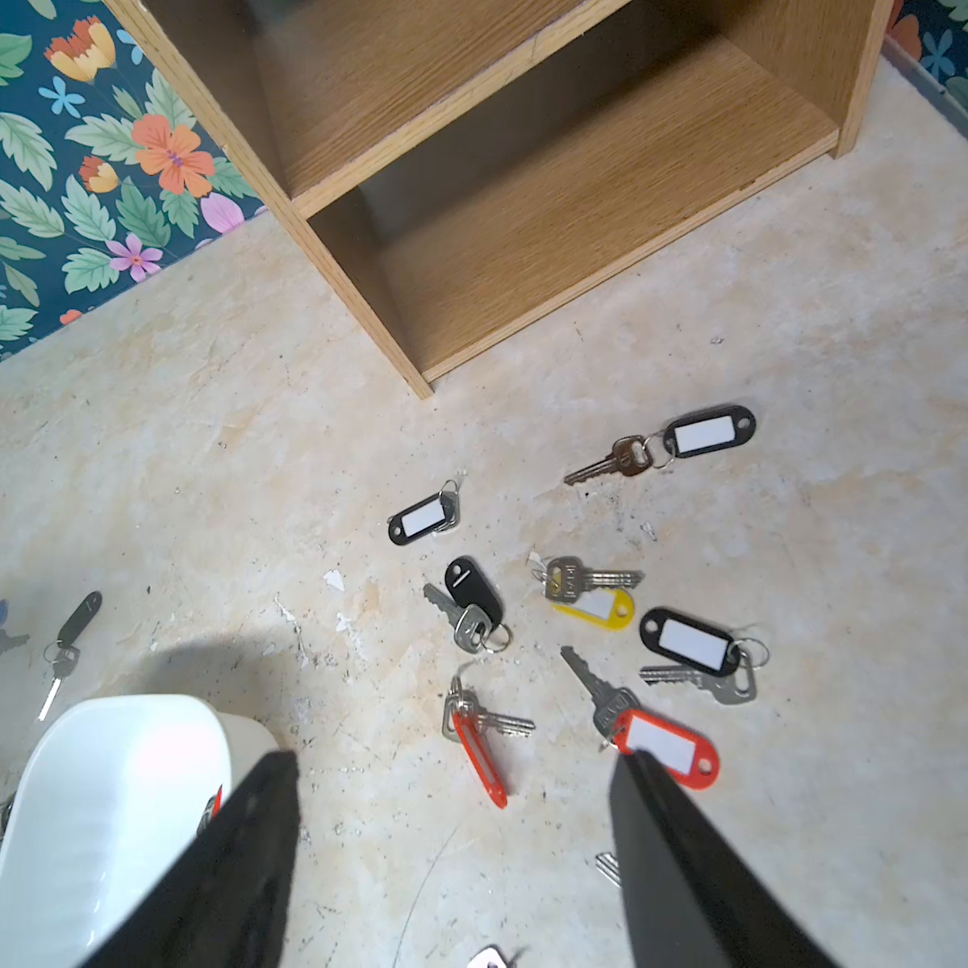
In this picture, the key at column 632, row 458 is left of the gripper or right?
right
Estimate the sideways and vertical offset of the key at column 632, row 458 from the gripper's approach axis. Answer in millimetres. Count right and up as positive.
(114, -50)
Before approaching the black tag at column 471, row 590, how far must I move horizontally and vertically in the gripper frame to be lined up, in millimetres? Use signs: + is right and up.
(18, -120)
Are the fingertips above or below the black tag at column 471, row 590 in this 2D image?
below
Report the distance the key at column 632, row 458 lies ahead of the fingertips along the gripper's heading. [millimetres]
233
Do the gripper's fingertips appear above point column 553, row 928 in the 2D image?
yes
